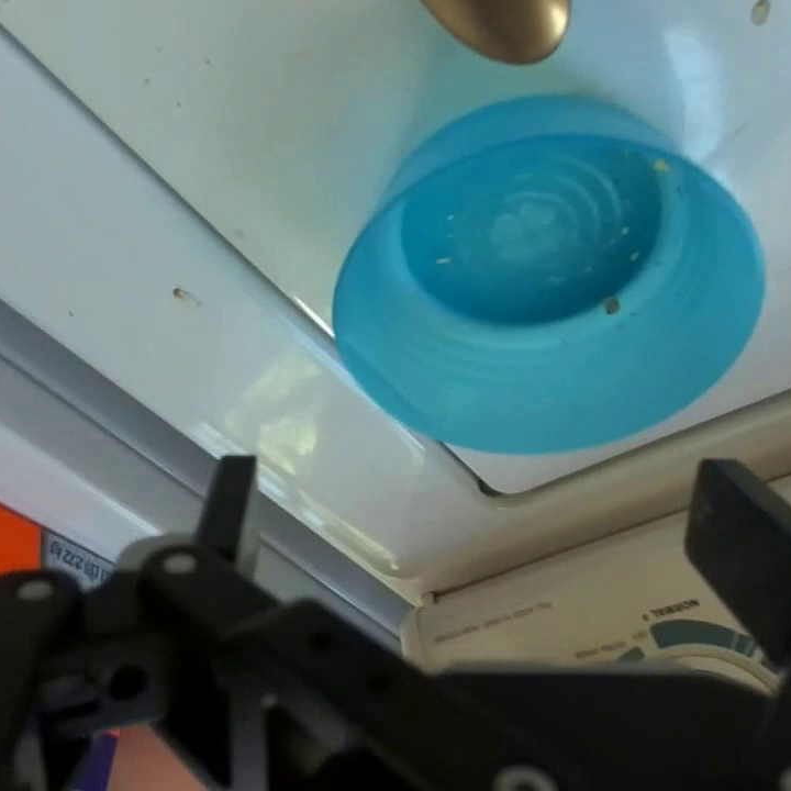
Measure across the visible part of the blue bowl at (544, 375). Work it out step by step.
Real span: about 11.9 cm
Edge pixels: (405, 188), (694, 400)
Span in pixels = sqrt((694 - 405)^2 + (400 - 188)^2) = 358 px
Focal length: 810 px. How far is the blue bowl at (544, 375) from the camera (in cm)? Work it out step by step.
Depth = focal length * real span / span in pixels = 810 * 11.9 / 358 = 26.9 cm
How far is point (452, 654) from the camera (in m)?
0.389
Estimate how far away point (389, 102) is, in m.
0.239
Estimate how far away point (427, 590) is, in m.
0.426
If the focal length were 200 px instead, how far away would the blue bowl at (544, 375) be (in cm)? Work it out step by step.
Depth = focal length * real span / span in pixels = 200 * 11.9 / 358 = 6.6 cm
